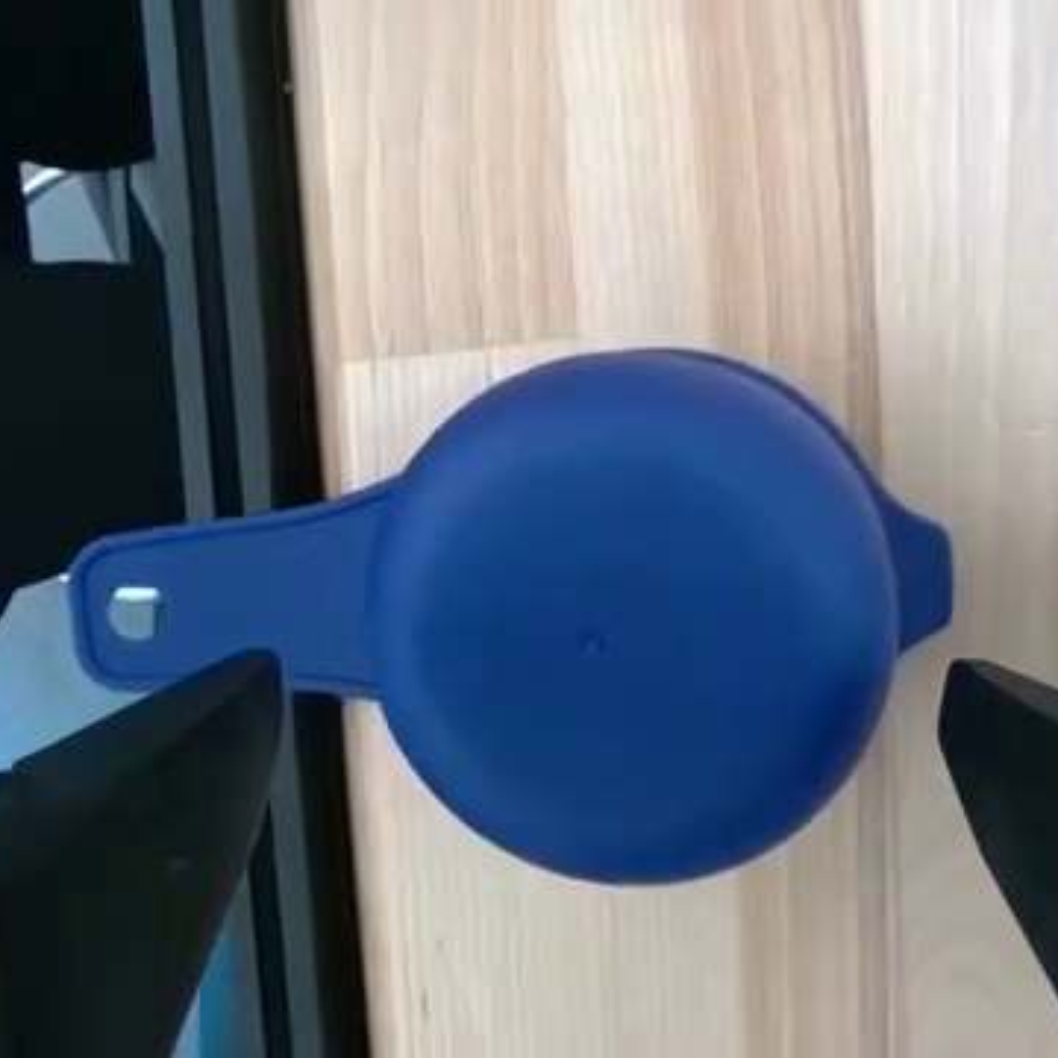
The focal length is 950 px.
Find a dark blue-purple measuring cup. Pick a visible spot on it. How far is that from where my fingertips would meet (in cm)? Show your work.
Where the fingertips would meet: pixel (629, 693), depth ~ 10.9 cm
Dark blue-purple measuring cup: pixel (633, 618), depth ~ 10.6 cm
Forward = object depth - fingertip depth = 10.6 - 10.9 = -0.3 cm
Right of the fingertips ~ 0.0 cm
Down from the fingertips ~ -0.9 cm
Total distance = sqrt(forward**2 + right**2 + down**2) = sqrt((-0.3)**2 + 0.0**2 + (-0.9)**2) = 0.9 cm
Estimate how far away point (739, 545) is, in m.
0.104
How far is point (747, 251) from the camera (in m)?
0.145
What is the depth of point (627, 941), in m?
0.159
